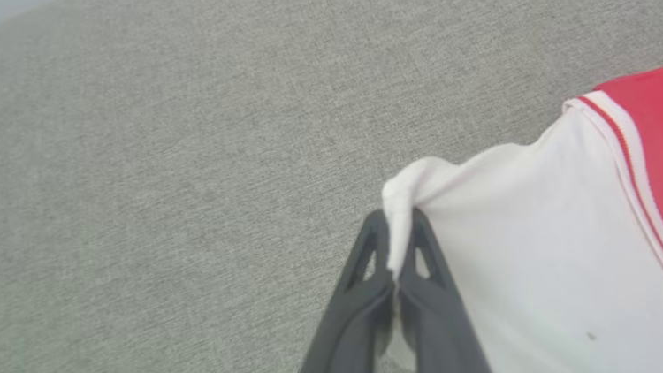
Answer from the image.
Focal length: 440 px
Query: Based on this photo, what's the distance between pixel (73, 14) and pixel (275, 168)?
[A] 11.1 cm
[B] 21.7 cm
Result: [B] 21.7 cm
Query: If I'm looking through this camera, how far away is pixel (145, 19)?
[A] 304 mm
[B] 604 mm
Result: [A] 304 mm
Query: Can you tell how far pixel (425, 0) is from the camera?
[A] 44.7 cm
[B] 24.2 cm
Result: [B] 24.2 cm
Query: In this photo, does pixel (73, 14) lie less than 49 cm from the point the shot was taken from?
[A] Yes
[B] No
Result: [A] Yes
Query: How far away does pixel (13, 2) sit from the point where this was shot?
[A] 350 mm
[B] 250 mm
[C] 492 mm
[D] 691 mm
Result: [C] 492 mm
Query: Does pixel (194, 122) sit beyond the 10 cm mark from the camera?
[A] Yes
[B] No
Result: [A] Yes
